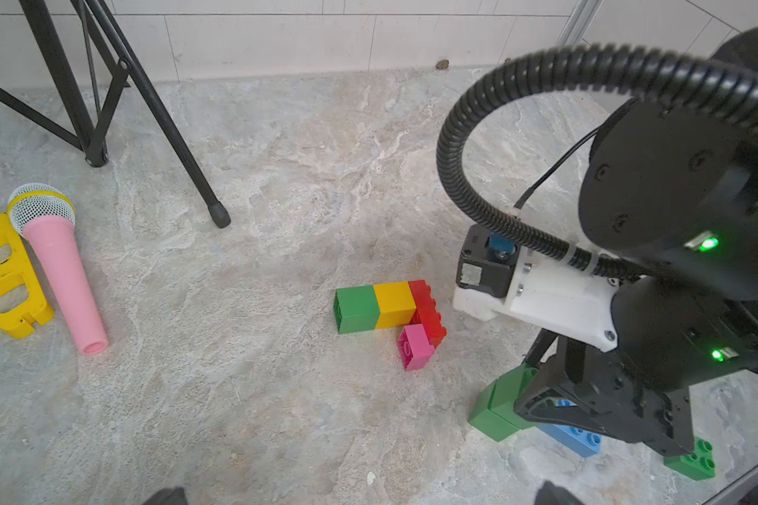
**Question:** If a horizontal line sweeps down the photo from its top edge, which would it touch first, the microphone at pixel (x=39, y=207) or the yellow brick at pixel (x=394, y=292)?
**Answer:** the microphone

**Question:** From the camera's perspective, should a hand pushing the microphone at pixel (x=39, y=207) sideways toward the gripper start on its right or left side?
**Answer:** left

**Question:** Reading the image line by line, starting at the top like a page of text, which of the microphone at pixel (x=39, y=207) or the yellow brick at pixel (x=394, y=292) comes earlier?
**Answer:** the microphone

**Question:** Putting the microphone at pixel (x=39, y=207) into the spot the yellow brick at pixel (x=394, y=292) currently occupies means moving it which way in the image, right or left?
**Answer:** right

